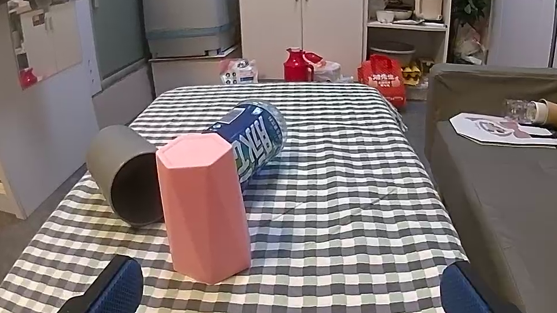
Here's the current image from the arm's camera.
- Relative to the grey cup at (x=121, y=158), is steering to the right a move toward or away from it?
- away from
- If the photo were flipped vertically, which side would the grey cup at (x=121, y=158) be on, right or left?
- left
